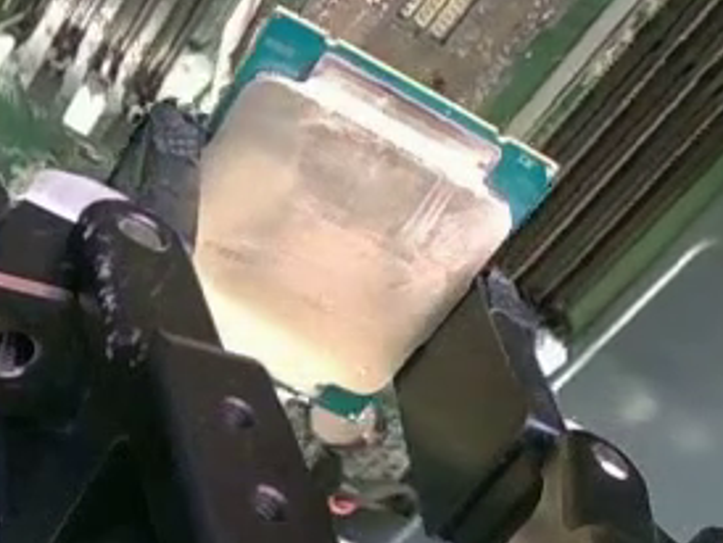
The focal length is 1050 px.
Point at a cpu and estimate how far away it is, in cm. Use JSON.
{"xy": [349, 222], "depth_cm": 14.4}
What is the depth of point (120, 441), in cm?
9.0
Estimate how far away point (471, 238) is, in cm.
14.5
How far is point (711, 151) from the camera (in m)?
0.255
